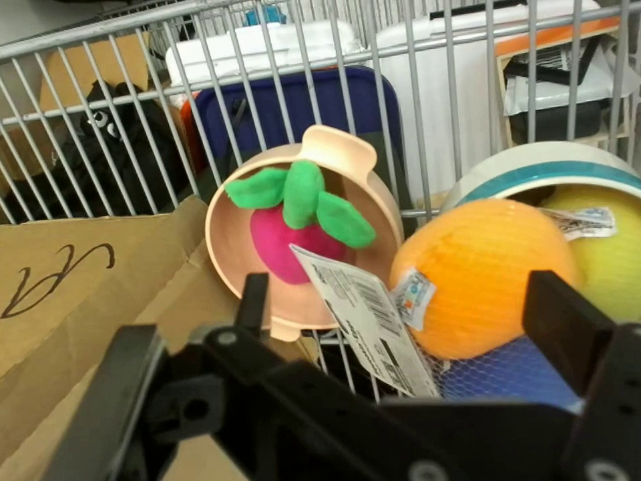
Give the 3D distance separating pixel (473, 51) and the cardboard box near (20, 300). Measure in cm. Around 57.8 cm.
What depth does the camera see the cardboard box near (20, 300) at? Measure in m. Around 0.291 m.
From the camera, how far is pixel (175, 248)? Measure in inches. Around 12.0 in.
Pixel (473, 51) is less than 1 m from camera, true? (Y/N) Y.
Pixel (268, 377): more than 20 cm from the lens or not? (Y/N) N.
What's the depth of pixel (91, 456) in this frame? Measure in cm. Around 7.7 cm.
